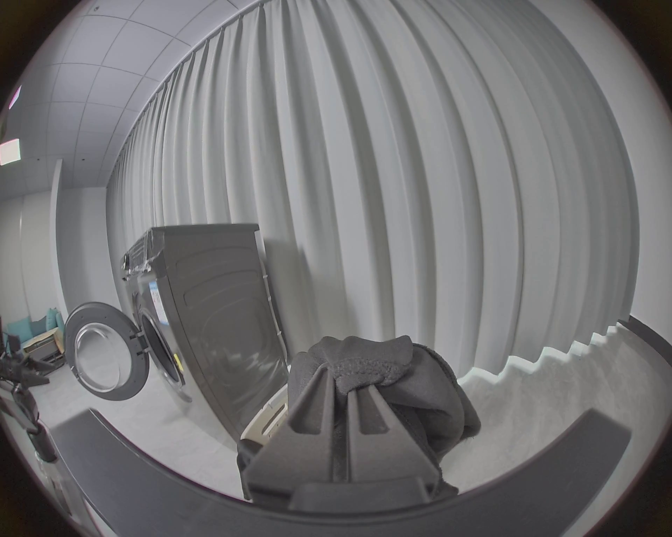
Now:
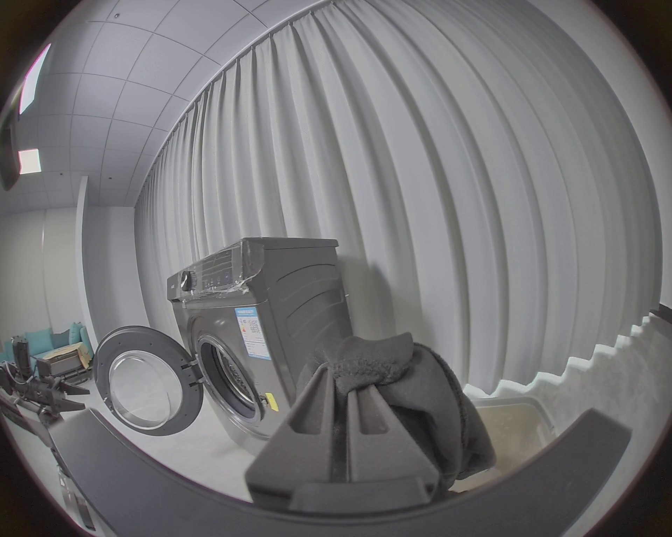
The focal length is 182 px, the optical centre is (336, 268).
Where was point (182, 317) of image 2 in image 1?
[129, 294]
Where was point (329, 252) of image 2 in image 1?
[244, 236]
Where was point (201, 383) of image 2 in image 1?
[146, 352]
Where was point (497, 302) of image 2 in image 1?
[418, 293]
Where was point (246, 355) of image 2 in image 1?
[159, 322]
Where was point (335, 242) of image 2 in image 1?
[255, 227]
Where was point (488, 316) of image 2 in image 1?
[410, 306]
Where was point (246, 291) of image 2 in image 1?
[149, 269]
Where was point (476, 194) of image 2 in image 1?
[400, 181]
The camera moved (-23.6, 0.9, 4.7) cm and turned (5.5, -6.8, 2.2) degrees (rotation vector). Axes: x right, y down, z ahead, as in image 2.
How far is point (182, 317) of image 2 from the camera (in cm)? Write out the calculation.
Same point in image 1: (129, 294)
Lens distortion: too large to triangulate
Depth ≈ 52.4 cm
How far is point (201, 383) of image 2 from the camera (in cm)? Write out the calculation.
Same point in image 1: (146, 352)
Lens distortion: too large to triangulate
Depth ≈ 53.1 cm
